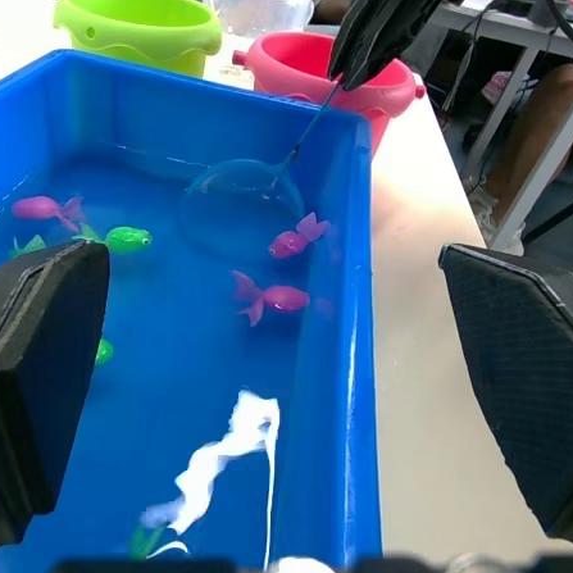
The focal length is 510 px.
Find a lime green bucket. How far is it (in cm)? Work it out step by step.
Position in the image: (144, 36)
Edge pixels: (57, 5), (219, 43)
Apparent size = √((219 - 57)² + (43 - 5)²) = 166 px
True size ≈ 10.9 cm
Depth = focal length · true size / apparent size = 510 · 10.9 / 166 = 33.5 cm
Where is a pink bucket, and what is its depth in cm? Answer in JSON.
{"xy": [301, 49], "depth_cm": 38.9}
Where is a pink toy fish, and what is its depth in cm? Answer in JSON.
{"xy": [283, 299], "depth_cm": 24.4}
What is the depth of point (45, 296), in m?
0.067
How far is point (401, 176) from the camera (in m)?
0.434
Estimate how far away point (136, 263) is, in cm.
26.1
